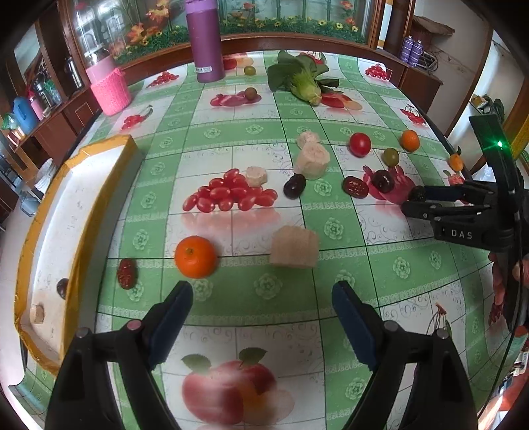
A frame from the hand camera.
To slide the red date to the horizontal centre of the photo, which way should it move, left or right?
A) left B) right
B) right

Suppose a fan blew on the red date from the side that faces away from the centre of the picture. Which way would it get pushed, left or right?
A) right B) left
A) right

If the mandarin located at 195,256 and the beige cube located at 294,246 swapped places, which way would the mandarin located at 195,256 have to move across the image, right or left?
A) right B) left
A) right

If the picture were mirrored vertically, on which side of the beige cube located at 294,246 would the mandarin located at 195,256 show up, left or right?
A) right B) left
B) left

